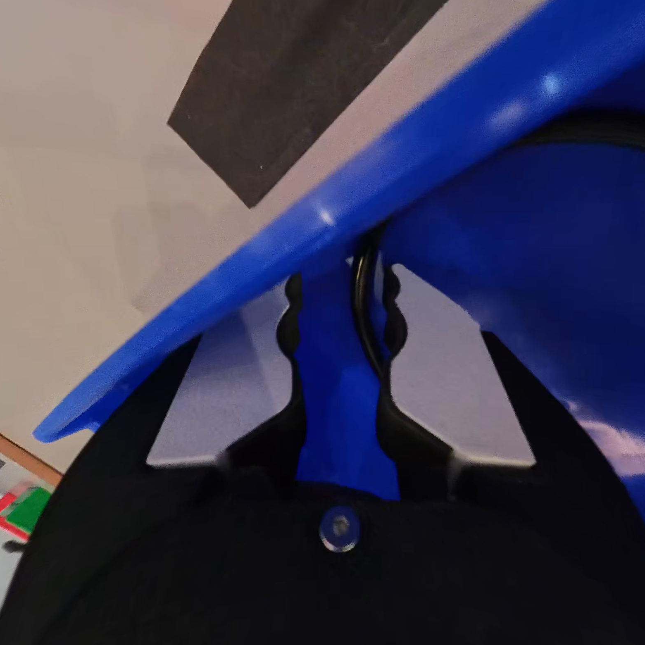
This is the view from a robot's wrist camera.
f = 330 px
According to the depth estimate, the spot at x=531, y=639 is 4.1 cm from the camera.
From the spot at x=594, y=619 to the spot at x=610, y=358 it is 12.3 cm.
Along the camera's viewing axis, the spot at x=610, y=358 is 12.9 cm out.
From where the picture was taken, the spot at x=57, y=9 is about 12.6 cm away.
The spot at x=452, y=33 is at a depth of 8.6 cm.
